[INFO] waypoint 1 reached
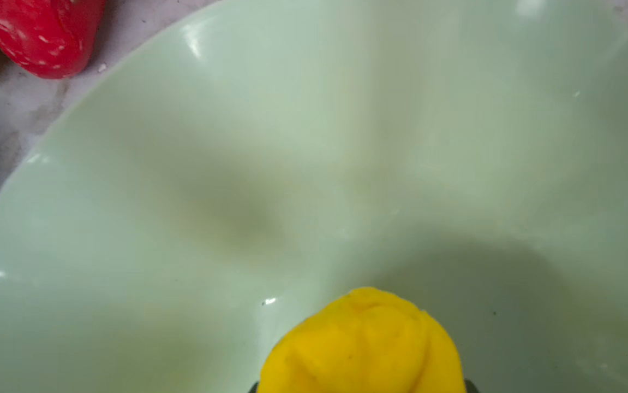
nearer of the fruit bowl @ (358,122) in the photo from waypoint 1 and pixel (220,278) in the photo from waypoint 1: the fruit bowl @ (358,122) in the photo from waypoint 1
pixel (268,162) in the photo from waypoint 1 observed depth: 5in
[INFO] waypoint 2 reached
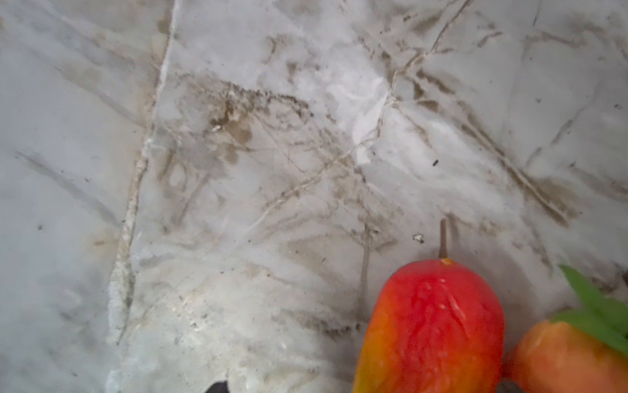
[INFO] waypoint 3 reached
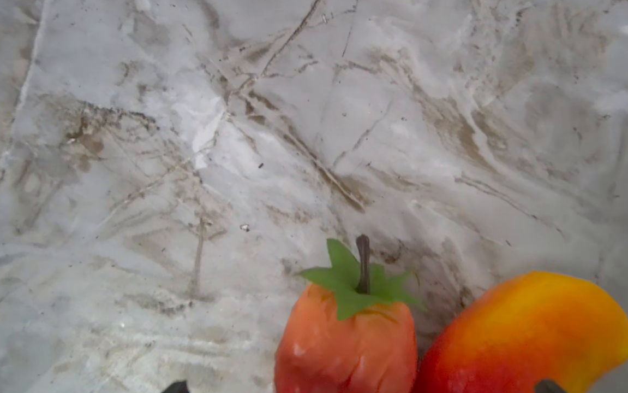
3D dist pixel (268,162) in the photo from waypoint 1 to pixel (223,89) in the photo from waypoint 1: 1in
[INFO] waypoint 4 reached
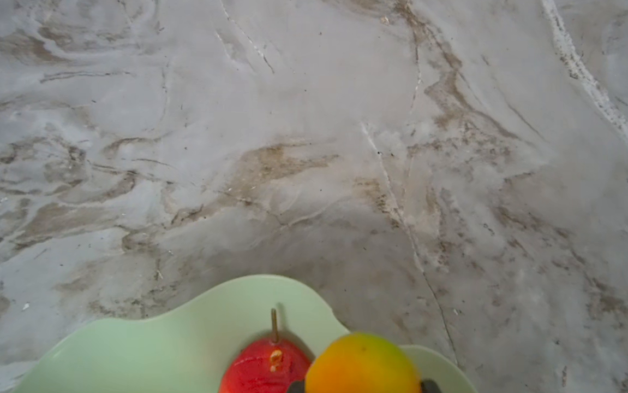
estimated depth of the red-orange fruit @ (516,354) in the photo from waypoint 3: 4in
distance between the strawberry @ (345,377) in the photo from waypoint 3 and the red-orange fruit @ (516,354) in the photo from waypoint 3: 2in
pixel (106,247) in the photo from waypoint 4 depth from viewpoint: 9in
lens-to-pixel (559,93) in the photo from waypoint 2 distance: 5in
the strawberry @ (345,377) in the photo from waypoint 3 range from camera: 4in
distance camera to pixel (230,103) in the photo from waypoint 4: 9in
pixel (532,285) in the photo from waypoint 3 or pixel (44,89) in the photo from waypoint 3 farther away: pixel (44,89) in the photo from waypoint 3
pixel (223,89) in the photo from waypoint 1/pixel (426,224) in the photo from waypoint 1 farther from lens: pixel (426,224) in the photo from waypoint 1
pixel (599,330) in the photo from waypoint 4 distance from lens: 7in
